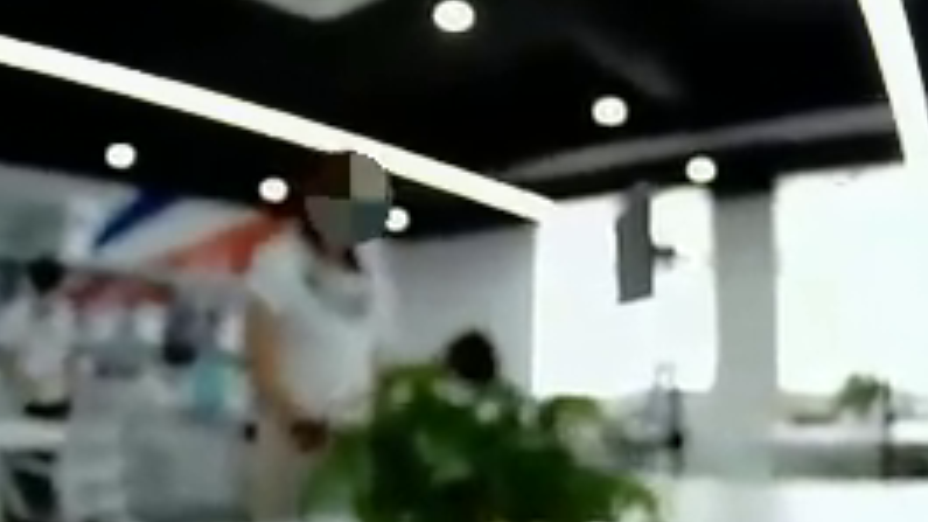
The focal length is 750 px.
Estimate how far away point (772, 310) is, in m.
5.426
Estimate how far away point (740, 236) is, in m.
5.626
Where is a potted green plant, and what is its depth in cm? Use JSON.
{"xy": [449, 467], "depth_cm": 73.8}
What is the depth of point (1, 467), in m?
2.382
